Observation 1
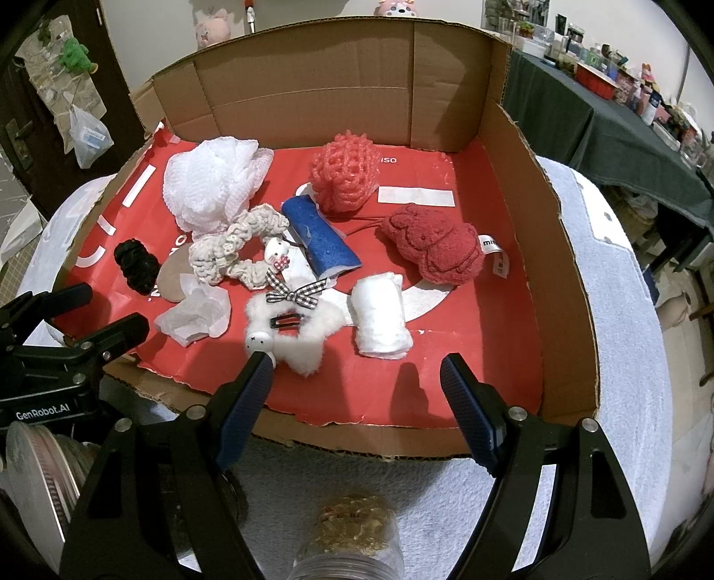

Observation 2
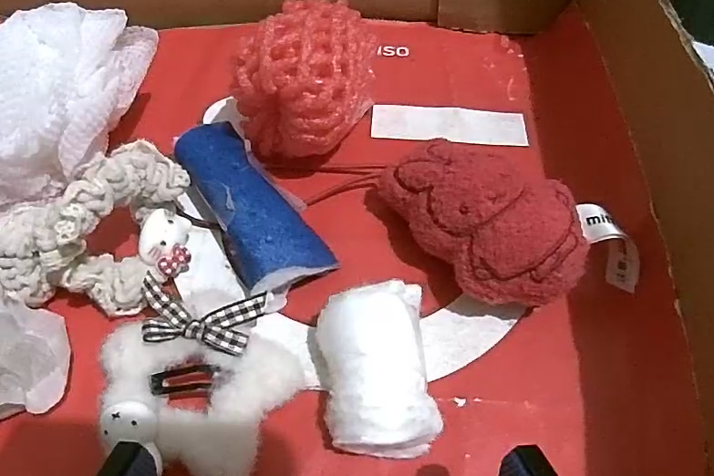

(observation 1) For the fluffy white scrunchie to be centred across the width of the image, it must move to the right.
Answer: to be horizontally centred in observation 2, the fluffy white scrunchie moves right.
